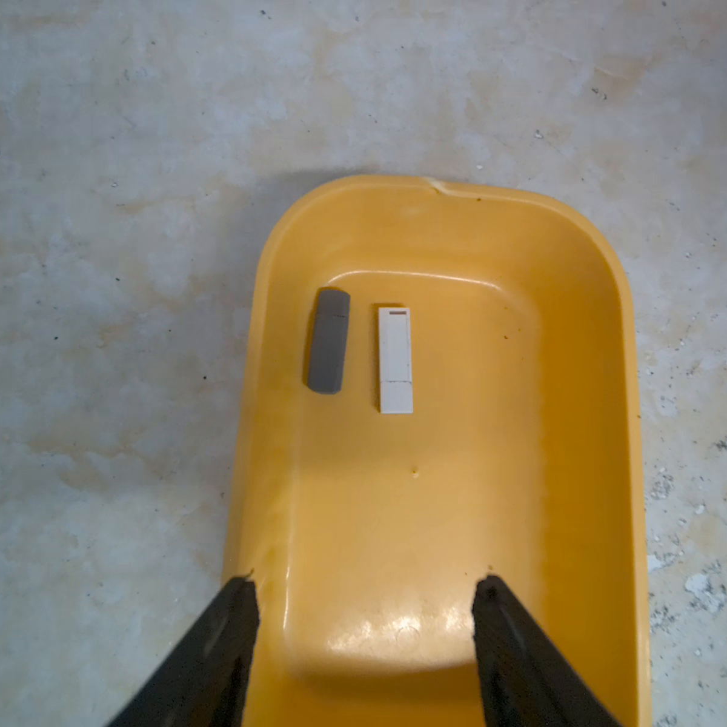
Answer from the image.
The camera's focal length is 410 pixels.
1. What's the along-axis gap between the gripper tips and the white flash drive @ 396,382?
Approx. 13.3 centimeters
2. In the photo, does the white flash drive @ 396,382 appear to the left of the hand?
No
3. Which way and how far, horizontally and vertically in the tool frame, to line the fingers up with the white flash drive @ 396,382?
1.2 centimeters to the right, then 2.1 centimeters down
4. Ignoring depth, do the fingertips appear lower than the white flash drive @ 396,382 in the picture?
Yes
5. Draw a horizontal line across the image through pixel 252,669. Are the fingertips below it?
No
